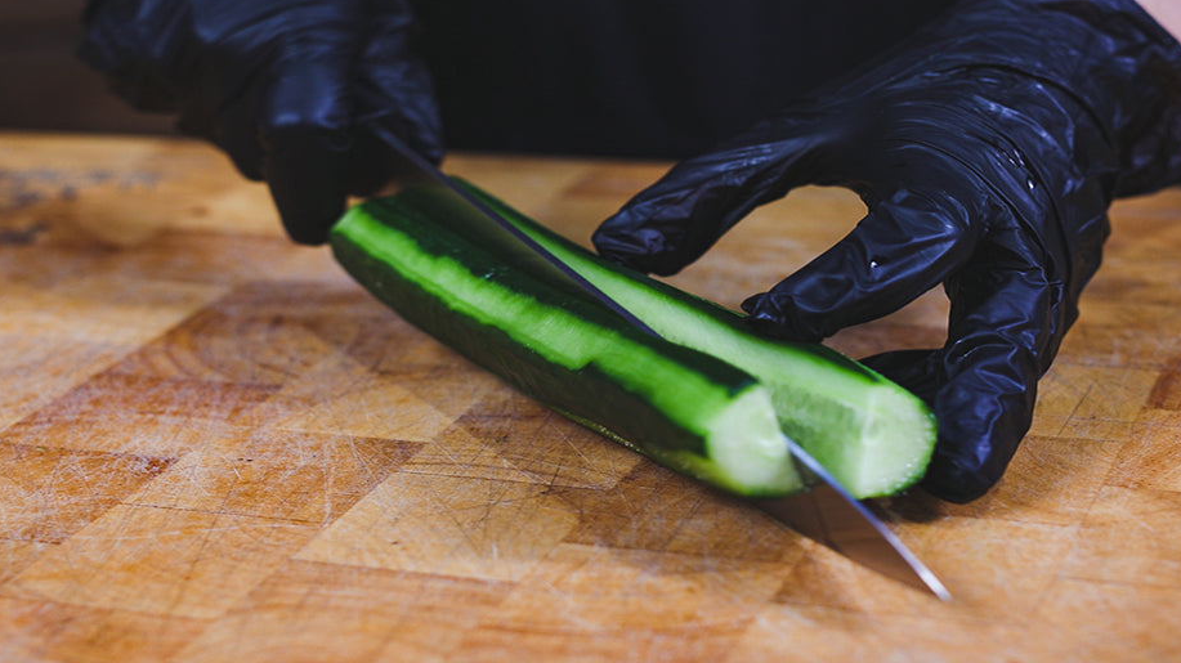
gripper aperture needed for the knife?
=> 4.7 cm.
The sliced cucumber at [640, 372] — how wide is it in reality?
=> 4.2 cm.
